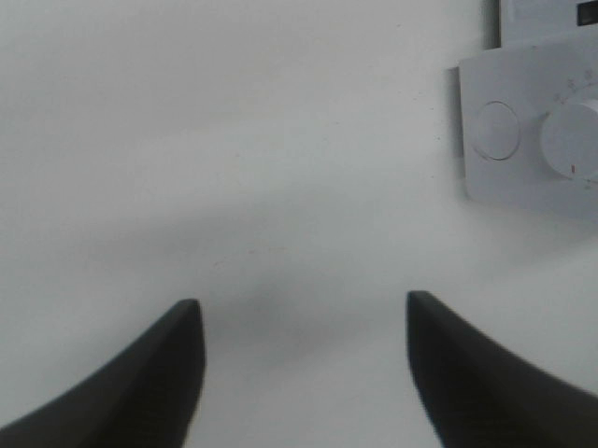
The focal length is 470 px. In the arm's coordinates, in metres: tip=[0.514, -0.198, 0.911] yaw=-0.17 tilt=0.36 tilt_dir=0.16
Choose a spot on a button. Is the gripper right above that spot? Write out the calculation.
Button: at (493, 131)
Going straight down, the gripper lands at: (199, 198)
Gap right in the picture ≈ 0.167 m
Gap up in the picture ≈ 0.038 m
Picture right, in the arm's axes = (cos(yaw), sin(yaw)) = (cos(-0.17), sin(-0.17)) = (0.986, -0.169)
Picture up, in the arm's axes = (-sin(yaw), cos(yaw)) = (0.169, 0.986)
Move = gap right * picture right + gap up * picture up = 0.167 * (0.986, -0.169) + 0.038 * (0.169, 0.986) = (0.171, 0.009) m
Target = tip + move = (0.514, -0.198) + (0.171, 0.009) = (0.685, -0.189) m
Length of the move = sqrt(0.171^2 + 0.009^2) = 0.171 m
Lined up (within 0.02 m)? 0.171 >= 0.02, so no
